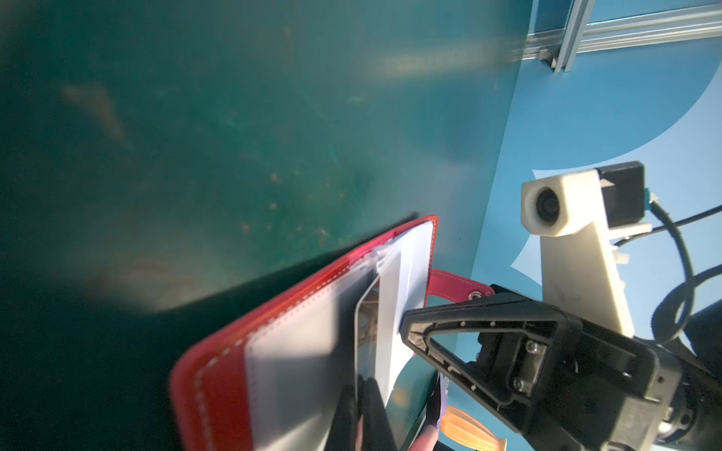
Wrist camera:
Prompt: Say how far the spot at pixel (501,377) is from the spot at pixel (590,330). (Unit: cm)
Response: 5.2 cm.

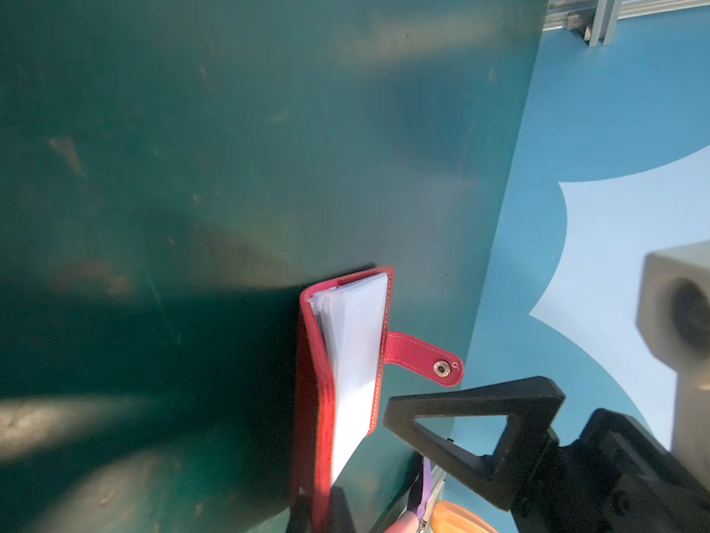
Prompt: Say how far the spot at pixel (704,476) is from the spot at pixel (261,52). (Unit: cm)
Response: 18.1 cm.

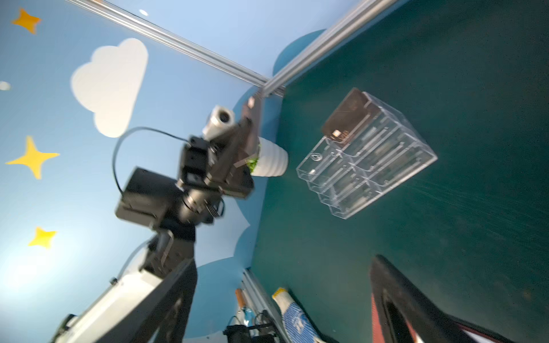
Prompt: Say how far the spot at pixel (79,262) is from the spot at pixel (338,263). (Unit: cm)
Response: 72.5 cm.

